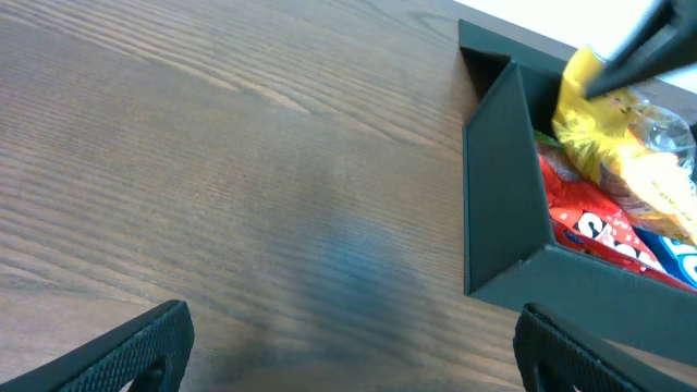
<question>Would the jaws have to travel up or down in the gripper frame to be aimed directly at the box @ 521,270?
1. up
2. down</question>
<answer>2</answer>
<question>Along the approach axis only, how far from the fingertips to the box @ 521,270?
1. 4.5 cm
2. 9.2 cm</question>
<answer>2</answer>
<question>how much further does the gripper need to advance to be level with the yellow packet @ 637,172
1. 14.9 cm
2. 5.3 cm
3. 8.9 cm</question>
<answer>1</answer>
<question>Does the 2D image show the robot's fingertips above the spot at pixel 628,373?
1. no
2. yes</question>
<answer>2</answer>
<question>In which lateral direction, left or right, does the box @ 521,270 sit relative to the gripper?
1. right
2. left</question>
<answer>1</answer>
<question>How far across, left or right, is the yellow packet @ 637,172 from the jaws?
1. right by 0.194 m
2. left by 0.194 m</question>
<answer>1</answer>
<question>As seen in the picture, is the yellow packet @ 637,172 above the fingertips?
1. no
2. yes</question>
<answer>2</answer>
